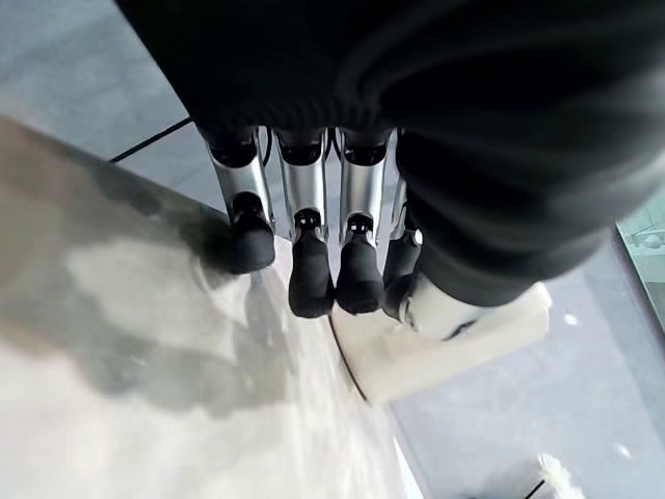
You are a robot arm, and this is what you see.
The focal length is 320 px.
Input: Now determine: the surface at (299, 62) or the surface at (304, 205), which is farther from the camera?
Output: The surface at (304, 205)
Input: Let me know how far beyond the surface at (177, 309) the surface at (425, 311) sits along the viewing direction. A rough figure will do.
Output: Approx. 35 mm
Input: What depth would a depth sensor at the camera report for the surface at (317, 285)? A rough figure will do.
Output: Approx. 123 mm
Input: How far away does the surface at (417, 317) sit from the point where this was shot? A rough figure will do.
Output: Approx. 110 mm
Input: I want to know how far the surface at (316, 271) is from the camera. A rough figure will do.
Output: Approx. 128 mm
